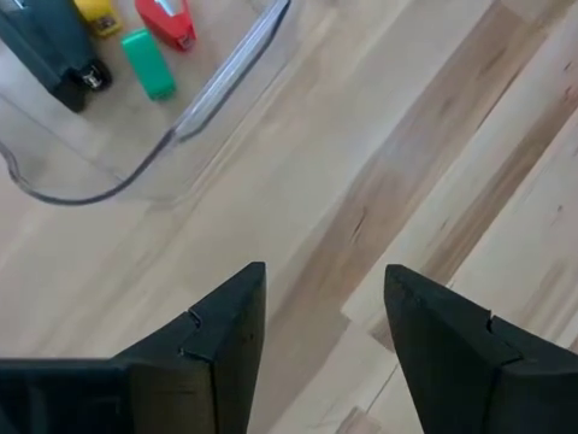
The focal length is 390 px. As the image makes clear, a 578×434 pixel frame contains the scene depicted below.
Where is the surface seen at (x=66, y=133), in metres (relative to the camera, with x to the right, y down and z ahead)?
(-0.141, -0.053, 0.248)

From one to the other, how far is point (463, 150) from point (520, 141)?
41mm

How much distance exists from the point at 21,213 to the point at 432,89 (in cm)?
27.7

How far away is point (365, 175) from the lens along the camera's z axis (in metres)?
0.253

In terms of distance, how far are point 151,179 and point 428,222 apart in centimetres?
18.0

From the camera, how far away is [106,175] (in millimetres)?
247

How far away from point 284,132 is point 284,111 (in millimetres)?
14

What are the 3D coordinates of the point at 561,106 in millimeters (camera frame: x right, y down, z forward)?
(185, -75, 261)

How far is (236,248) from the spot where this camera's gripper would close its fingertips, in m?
0.145

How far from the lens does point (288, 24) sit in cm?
25.8

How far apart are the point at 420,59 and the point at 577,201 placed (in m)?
0.141

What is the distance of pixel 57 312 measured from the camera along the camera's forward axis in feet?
0.791

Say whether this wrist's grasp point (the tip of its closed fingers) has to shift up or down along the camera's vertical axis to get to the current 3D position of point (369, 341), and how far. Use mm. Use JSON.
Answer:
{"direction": "down", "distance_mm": 59}

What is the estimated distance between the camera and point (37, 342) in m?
0.240

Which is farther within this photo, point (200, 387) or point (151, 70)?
point (151, 70)

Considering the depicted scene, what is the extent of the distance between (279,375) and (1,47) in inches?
10.79

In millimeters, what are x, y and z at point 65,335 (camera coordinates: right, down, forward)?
(-139, 74, 240)

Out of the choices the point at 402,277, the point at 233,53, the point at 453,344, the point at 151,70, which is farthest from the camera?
the point at 233,53

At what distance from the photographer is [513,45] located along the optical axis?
263 millimetres

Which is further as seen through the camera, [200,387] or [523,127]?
[523,127]

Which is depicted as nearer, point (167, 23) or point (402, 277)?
point (402, 277)

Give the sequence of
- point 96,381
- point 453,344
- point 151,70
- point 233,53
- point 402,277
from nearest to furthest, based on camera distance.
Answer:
1. point 96,381
2. point 453,344
3. point 402,277
4. point 151,70
5. point 233,53

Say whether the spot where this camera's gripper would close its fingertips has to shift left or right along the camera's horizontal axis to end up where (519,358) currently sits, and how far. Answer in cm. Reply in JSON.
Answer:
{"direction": "right", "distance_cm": 2.4}

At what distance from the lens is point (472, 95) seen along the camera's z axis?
259 millimetres

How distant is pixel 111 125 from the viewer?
0.249m

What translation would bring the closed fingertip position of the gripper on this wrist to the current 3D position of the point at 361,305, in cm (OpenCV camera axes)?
(3.5, 3.6, 13.8)

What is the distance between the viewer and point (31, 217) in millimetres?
244
